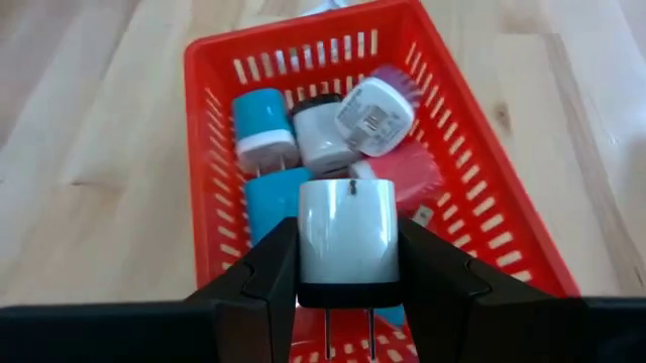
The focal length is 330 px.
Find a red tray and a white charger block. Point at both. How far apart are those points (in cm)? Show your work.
Red tray: at (505, 218), depth ~ 11.5 cm
White charger block: at (347, 242), depth ~ 9.0 cm
Offset in the image plane ~ 5.7 cm
Depth offset = 11.5 - 9.0 = 2.5 cm
Total distance = sqrt(offset in the image plane**2 + depth offset**2) = sqrt(5.7**2 + 2.5**2) = 6.2 cm
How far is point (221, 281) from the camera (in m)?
0.066
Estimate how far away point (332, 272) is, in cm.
8.9
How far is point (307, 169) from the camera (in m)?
0.153
